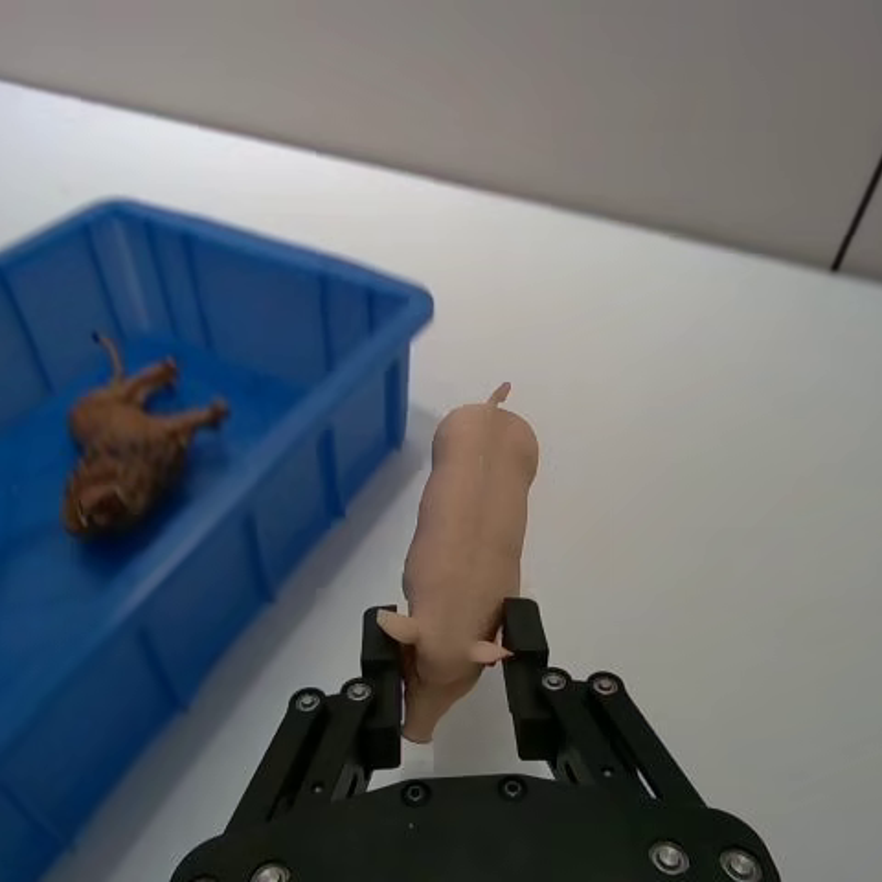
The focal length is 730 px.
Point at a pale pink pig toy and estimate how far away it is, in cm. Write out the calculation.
Location: (460, 577)
Edges: (409, 552), (518, 575)
Size in the image = sqrt((518 - 409)^2 + (575 - 552)^2) = 111 px
Physical size ≈ 2.7 cm
Distance from the camera = focal length * physical size / size in the image = 730 * 2.7 / 111 = 17.8 cm
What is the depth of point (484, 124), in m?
0.501
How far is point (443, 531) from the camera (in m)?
0.173
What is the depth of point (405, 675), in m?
0.160
